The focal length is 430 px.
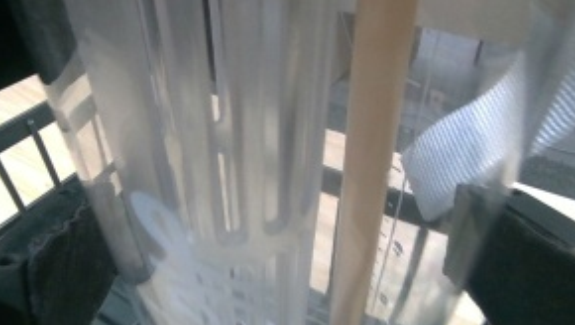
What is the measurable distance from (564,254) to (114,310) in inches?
8.23

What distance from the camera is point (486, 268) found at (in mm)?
87

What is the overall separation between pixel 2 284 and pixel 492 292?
0.277 ft

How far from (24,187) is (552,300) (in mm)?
308

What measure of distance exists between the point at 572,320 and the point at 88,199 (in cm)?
8.4

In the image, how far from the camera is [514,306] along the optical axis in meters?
0.080

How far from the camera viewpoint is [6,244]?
63mm

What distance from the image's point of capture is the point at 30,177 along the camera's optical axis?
0.953 feet

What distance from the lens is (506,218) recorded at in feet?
0.269

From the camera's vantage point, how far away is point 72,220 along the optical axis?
72mm

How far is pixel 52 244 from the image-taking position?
0.065 meters

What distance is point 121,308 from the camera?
0.717 ft

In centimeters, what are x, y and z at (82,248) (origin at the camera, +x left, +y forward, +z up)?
(3.8, 7.5, -1.6)

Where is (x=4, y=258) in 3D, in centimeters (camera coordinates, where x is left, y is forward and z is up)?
(4.2, 6.0, -1.4)
